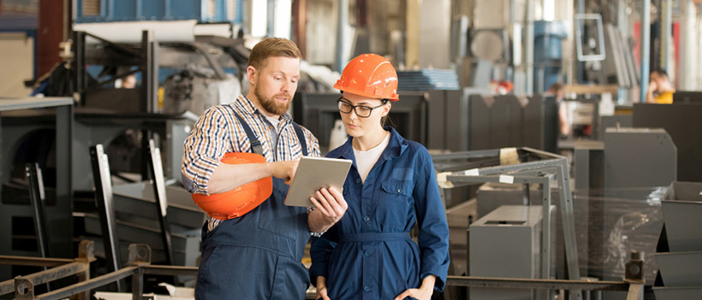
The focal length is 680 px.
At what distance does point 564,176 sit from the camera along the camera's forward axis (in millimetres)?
3973

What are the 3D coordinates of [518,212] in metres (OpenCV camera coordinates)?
(1.11, 0.41, 4.51)

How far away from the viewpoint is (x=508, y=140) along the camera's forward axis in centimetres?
743

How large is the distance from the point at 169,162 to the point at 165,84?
122 cm

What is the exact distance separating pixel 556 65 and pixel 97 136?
1209 cm

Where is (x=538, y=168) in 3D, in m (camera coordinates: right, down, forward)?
(1.07, 0.11, 3.89)

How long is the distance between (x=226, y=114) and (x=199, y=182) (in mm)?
267

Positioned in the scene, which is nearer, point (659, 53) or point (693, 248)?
point (693, 248)

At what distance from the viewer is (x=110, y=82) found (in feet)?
23.0

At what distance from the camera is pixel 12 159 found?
6633mm

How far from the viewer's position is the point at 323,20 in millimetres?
21875

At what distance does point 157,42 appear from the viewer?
22.4ft

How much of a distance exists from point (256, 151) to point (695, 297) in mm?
2406

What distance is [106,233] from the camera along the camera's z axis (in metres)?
5.11

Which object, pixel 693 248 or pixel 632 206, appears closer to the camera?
pixel 693 248

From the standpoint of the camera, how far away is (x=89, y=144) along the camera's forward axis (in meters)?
6.81

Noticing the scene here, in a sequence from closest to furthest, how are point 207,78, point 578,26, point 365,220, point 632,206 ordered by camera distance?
point 365,220 < point 632,206 < point 207,78 < point 578,26

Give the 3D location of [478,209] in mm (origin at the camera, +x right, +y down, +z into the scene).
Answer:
(976, 457, 5199)

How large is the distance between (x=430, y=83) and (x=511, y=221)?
3.85 metres

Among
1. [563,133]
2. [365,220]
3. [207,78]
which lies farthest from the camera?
[563,133]

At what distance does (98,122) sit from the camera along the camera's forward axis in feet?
22.0

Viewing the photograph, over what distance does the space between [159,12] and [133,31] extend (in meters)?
8.30

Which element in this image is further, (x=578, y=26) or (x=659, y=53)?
(x=659, y=53)
